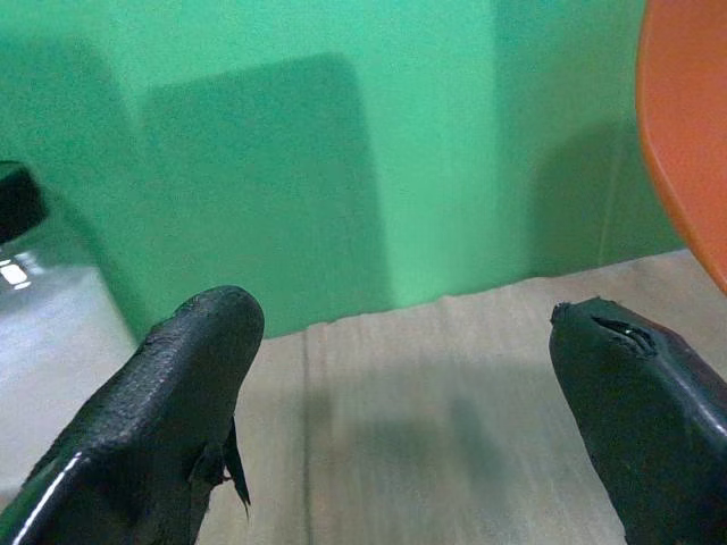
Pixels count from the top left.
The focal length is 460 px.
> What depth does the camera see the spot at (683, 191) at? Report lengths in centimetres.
18.8 centimeters.
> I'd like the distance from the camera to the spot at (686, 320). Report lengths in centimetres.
27.9 centimeters.
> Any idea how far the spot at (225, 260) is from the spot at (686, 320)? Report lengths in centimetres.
29.0 centimeters.
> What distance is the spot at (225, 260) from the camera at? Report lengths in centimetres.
30.2 centimeters.
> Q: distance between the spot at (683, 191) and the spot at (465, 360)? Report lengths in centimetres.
14.4 centimeters.
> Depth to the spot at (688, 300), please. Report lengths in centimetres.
29.5 centimeters.
